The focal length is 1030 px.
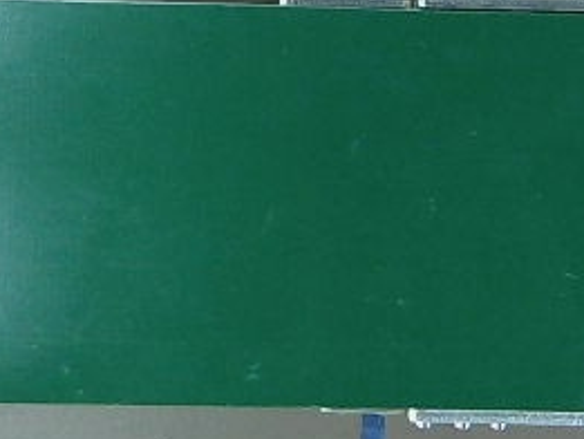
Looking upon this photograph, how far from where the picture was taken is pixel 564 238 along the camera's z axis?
1.258ft

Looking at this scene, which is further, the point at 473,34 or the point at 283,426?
the point at 283,426

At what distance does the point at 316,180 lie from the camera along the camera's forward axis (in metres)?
0.385

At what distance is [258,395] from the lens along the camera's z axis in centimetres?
39.3

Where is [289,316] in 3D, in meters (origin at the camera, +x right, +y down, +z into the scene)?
(-0.001, 0.036, 0.391)

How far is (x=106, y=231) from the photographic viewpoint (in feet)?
1.284

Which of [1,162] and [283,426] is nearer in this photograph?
[1,162]

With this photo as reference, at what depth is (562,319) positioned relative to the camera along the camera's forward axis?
1.267 feet

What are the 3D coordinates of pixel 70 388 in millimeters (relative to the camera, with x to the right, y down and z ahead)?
(-81, 61, 396)

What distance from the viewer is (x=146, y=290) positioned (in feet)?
1.287

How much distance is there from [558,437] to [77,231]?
227mm

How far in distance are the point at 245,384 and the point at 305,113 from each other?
0.337 feet

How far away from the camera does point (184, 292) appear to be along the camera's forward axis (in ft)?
1.285

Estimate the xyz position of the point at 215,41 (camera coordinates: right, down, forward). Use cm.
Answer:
(-2.8, -6.6, 38.1)

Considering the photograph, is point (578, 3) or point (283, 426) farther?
point (283, 426)

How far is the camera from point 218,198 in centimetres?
38.8

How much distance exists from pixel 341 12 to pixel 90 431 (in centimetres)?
21.8

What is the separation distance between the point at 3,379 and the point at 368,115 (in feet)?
0.543

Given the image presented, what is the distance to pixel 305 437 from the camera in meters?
0.464

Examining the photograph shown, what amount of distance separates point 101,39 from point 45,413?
0.576 ft

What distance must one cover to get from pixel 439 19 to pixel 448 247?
0.279 ft
